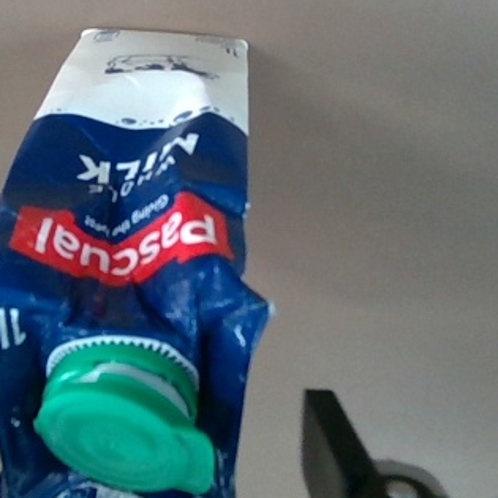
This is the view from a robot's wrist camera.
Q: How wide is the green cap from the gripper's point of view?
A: ~2.9 cm
